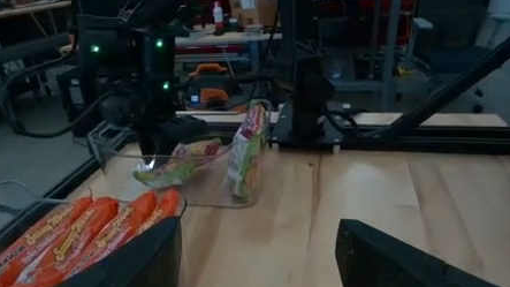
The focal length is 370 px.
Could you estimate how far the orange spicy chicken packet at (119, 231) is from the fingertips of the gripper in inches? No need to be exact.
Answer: 9 inches
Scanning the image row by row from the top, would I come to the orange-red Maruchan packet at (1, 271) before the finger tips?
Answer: No
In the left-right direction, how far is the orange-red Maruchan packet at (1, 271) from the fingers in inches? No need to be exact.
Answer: Left 7 inches
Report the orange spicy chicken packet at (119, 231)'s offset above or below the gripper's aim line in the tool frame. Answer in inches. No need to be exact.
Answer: Down 4 inches
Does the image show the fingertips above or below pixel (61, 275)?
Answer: Above
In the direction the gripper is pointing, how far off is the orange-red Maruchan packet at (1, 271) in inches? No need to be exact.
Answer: 6 inches
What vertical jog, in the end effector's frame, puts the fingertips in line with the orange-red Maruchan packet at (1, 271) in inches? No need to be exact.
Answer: Down 5 inches
